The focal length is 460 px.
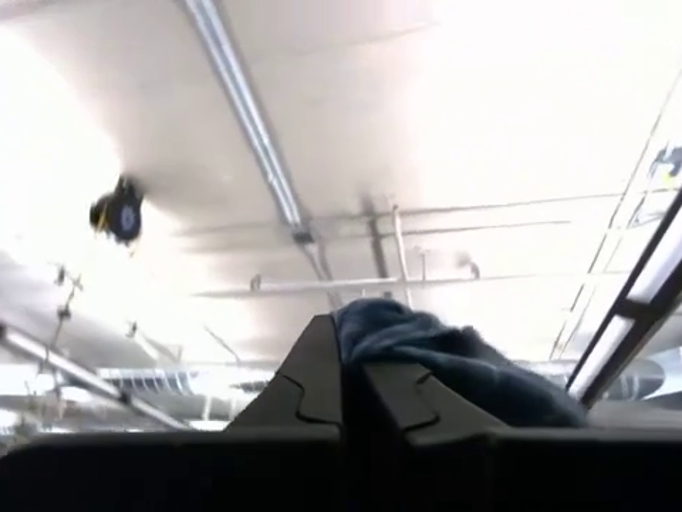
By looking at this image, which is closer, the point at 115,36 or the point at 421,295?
the point at 115,36

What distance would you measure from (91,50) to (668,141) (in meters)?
2.411

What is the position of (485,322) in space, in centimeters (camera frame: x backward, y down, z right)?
(-330.3, 46.4, 100.2)

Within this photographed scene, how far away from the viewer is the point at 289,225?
2624 mm

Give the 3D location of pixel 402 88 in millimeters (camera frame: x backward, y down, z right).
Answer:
(-1861, -666, 242)

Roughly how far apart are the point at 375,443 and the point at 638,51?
203.8 centimetres

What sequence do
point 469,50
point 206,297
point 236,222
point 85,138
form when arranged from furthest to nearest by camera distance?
point 206,297, point 236,222, point 85,138, point 469,50

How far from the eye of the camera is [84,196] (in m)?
2.534

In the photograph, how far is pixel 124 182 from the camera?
2423 mm

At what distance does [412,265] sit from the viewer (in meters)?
2.859

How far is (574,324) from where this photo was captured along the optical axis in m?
3.216

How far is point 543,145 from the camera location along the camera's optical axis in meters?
2.063

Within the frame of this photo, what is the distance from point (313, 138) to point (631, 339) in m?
1.505

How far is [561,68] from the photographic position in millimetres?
1752

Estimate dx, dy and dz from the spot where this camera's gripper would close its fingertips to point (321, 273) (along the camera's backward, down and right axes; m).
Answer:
(-2.899, 0.096, -0.133)

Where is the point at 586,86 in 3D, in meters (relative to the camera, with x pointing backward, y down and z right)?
(-1.802, -0.640, 0.919)

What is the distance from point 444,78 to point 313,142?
2.077 feet

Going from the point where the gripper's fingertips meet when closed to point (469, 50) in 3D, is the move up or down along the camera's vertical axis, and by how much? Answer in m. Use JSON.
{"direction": "up", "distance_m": 0.768}

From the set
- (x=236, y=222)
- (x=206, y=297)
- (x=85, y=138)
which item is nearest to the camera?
(x=85, y=138)

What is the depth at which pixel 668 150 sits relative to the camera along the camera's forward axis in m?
2.018

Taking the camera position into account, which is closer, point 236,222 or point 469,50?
point 469,50

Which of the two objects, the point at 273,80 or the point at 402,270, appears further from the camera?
the point at 402,270

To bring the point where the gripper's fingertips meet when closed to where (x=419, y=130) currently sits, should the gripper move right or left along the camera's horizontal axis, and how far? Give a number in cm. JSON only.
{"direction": "right", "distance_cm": 33.6}

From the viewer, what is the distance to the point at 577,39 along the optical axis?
5.409 feet

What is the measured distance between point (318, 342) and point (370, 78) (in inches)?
74.26

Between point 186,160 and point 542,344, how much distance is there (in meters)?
2.769

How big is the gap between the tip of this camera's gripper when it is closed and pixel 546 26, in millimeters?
1842
